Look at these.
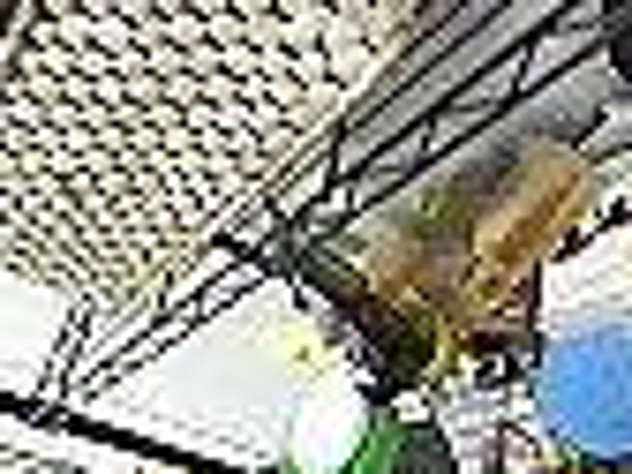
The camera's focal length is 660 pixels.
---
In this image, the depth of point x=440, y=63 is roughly 744 mm.
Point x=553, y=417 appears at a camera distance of 593 mm.
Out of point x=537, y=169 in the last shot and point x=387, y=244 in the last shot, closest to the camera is point x=537, y=169 in the last shot.
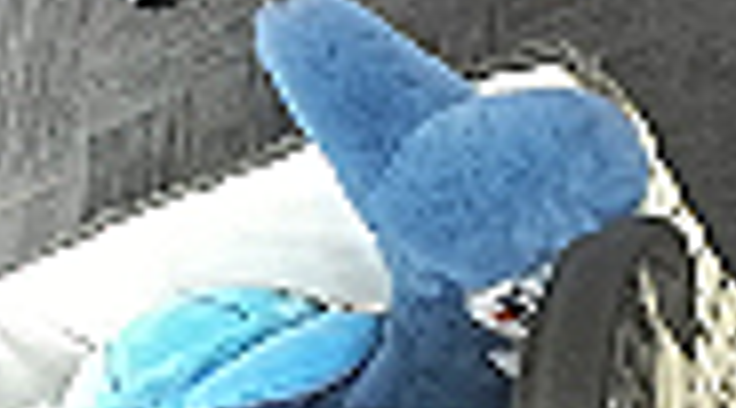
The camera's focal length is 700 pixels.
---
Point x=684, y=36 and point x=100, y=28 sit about 846 mm from each other.
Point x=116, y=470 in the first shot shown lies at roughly 3074 mm from the camera.
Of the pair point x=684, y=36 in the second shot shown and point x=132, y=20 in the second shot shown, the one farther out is point x=132, y=20 in the second shot shown.
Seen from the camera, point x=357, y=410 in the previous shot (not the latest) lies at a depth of 870 mm.
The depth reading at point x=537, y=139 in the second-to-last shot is 666 mm.
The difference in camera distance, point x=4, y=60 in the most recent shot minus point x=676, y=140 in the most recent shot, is 794 mm.
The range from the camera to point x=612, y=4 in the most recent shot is 517 mm.
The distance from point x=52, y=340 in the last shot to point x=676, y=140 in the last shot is 414 mm.
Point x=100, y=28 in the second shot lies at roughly 1051 mm from the camera.
